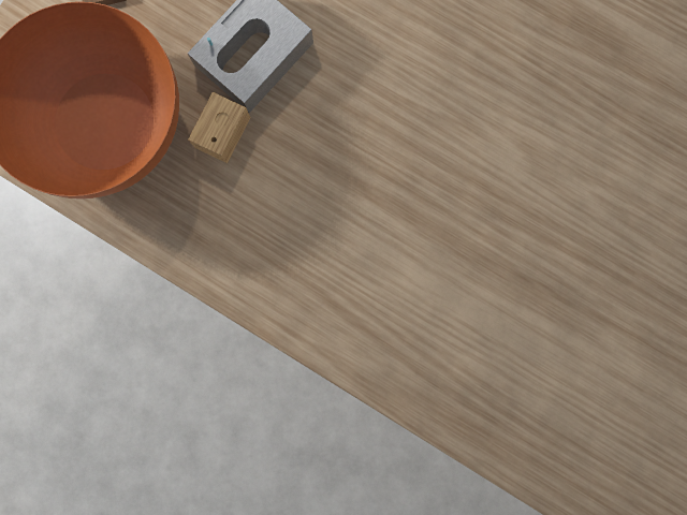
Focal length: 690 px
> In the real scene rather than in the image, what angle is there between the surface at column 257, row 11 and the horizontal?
~0°
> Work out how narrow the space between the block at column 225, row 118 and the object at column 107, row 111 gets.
~19 mm
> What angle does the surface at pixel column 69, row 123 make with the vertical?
~90°
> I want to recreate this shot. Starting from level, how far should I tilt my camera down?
~84°
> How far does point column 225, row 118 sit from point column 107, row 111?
~176 mm
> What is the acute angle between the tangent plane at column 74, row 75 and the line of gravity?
~53°
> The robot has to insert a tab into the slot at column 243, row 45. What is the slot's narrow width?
~38 mm
